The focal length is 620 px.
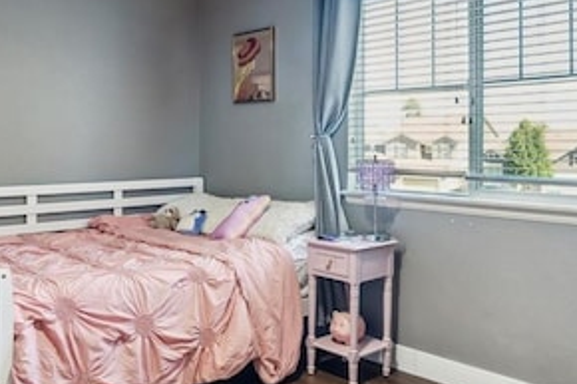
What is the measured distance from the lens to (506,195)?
322cm

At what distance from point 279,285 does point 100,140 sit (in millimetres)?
1784

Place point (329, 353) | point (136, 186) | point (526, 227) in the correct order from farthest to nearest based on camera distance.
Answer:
point (136, 186), point (329, 353), point (526, 227)

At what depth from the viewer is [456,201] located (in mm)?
3319

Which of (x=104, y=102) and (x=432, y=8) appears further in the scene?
(x=104, y=102)

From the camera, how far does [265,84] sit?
14.0 ft

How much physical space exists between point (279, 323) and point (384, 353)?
659 millimetres

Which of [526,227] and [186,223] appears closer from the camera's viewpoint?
[526,227]

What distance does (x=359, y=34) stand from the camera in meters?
3.70

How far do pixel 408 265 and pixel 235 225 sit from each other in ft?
3.35

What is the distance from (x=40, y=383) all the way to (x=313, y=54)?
98.4 inches

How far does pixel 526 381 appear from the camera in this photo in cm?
311

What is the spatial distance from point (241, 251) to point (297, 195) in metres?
0.90

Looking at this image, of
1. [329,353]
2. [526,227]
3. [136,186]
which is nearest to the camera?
[526,227]

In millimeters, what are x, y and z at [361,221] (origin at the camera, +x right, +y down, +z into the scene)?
(426, 175, 3764)

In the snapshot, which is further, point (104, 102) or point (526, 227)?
point (104, 102)

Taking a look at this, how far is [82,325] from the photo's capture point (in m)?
2.53

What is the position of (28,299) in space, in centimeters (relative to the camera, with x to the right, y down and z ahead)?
(-104, 43, 242)

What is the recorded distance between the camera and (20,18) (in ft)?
12.5

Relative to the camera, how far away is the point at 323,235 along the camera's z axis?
3.71 m

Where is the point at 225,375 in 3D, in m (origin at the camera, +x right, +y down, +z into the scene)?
(-0.32, 0.89, 3.06)

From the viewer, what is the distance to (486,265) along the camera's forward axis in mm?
3231

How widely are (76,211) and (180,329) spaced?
5.37 ft
